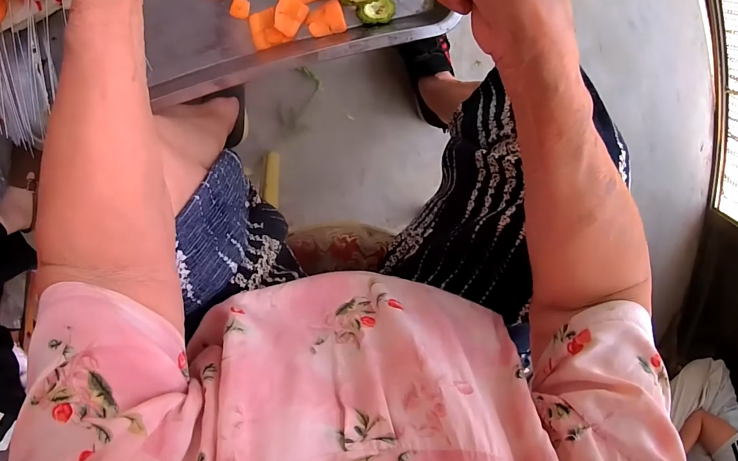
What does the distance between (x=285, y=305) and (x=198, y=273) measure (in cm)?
7.5

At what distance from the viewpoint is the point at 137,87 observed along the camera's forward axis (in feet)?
0.62

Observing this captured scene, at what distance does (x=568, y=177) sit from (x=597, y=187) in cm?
2.2

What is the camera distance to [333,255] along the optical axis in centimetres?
45.9

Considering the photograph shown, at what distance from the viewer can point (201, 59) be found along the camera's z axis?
1.112 feet

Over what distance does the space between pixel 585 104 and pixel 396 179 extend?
0.57 metres

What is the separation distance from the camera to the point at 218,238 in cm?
31.6

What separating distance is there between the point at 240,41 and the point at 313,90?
0.33 m

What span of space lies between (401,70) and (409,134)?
122 mm

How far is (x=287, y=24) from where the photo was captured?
0.32 meters

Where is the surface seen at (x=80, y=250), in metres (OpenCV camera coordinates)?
(-0.158, 0.018, 0.179)

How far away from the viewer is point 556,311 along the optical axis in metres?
0.27

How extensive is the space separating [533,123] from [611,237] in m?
0.09

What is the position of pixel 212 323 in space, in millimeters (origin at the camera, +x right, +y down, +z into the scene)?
(-120, 77, 289)

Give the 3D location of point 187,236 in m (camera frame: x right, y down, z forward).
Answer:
(-0.137, 0.008, 0.279)

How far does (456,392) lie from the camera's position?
23.0cm

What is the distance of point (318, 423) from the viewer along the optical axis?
0.23m

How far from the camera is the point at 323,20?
32.4cm
